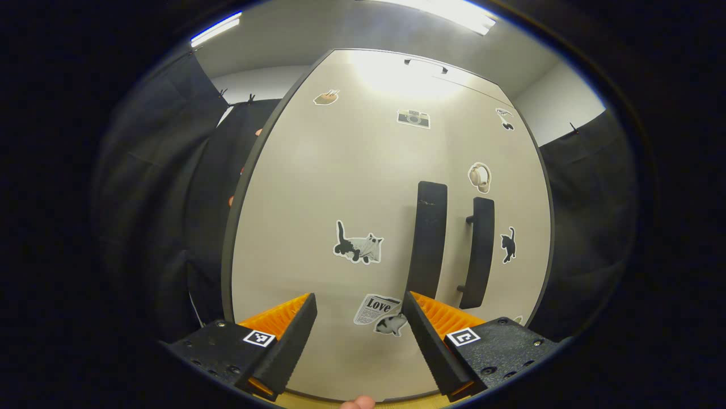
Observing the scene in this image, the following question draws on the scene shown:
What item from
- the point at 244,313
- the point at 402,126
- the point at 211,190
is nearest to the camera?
the point at 244,313

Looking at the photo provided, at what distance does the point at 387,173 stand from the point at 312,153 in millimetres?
102

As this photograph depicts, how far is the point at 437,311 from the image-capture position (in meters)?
0.101

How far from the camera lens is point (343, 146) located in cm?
22.7

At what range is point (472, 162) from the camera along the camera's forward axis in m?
0.228

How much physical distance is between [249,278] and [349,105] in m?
0.317

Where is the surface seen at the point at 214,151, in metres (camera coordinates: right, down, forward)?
(-0.715, -0.301, 0.627)

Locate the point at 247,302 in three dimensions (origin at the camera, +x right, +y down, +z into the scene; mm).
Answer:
(-145, 138, 165)

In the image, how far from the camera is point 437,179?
0.218 m

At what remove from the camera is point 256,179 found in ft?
0.684

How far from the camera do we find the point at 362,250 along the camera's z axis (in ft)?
0.629

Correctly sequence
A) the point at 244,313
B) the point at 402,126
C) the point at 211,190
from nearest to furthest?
the point at 244,313 < the point at 402,126 < the point at 211,190

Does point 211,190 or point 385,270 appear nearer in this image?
point 385,270

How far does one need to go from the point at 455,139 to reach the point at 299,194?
24.7 cm

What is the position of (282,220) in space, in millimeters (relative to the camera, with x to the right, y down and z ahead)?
(-93, 18, 197)

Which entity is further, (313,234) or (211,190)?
(211,190)

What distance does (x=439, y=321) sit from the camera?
0.286ft

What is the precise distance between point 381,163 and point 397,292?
176mm

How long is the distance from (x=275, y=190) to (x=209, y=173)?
0.733 metres

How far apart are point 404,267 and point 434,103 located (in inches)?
12.46

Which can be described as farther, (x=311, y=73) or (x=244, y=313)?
(x=311, y=73)

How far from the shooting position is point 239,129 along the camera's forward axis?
0.697 metres

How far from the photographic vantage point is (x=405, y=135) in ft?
0.774
